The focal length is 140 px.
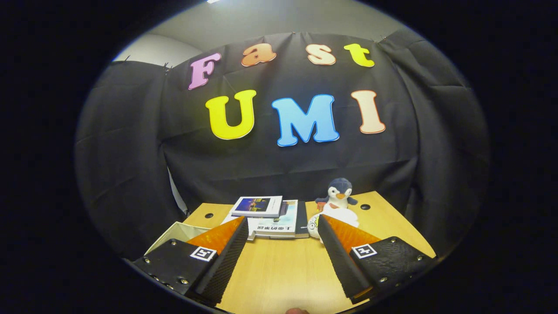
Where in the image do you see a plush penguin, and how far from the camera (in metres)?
(339, 194), 0.533 metres

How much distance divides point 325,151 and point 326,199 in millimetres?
314

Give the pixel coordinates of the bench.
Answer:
[279, 270]

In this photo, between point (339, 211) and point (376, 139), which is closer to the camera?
point (339, 211)

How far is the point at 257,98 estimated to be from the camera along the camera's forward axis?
0.748 m

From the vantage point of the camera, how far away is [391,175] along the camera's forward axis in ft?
2.314

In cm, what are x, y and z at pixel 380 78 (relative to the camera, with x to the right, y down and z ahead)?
(61.3, -60.8, 58.2)

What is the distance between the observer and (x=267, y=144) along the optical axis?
809mm

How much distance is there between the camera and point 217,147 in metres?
0.835

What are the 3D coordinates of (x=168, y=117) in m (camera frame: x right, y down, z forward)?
(-0.894, -0.398, 0.792)

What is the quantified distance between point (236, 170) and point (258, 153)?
198mm

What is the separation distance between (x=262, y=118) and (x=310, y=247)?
0.760 m

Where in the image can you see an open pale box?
[174, 233]

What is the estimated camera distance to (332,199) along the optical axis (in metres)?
0.556

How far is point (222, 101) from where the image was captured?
2.484 ft

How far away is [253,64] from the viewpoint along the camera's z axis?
0.688 meters

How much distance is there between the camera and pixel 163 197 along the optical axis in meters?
0.794

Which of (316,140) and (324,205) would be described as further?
(316,140)

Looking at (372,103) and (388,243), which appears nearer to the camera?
(388,243)

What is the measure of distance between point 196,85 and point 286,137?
0.790m
